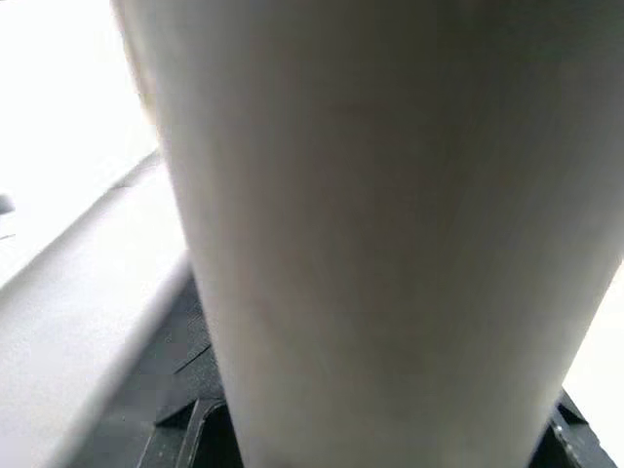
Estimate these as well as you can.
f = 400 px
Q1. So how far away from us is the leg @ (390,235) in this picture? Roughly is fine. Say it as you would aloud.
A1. four centimetres

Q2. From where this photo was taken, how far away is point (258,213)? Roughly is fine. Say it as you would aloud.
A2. four centimetres

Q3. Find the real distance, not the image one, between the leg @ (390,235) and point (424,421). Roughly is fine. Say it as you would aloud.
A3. three centimetres

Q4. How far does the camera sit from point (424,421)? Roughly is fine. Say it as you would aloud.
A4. five centimetres

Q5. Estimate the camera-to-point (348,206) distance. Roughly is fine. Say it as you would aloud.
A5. four centimetres

